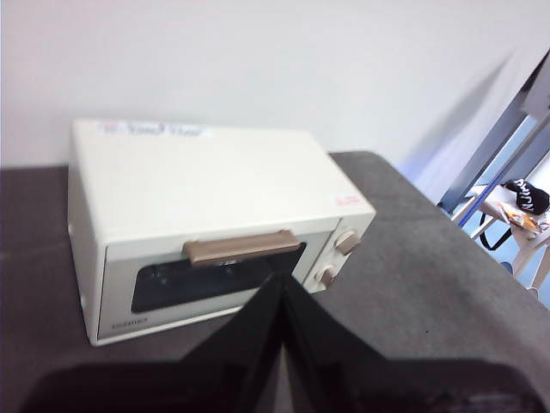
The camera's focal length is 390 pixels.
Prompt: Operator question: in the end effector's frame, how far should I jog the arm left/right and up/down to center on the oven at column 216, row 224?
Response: The gripper should go 7.1 cm to the left and 9.3 cm down.

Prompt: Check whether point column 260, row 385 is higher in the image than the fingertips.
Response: No.

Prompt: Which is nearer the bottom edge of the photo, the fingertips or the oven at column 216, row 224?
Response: The fingertips are closer to the bottom edge than the oven at column 216, row 224.

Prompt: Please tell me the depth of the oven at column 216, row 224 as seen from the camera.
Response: Somewhere near 41.8 cm.

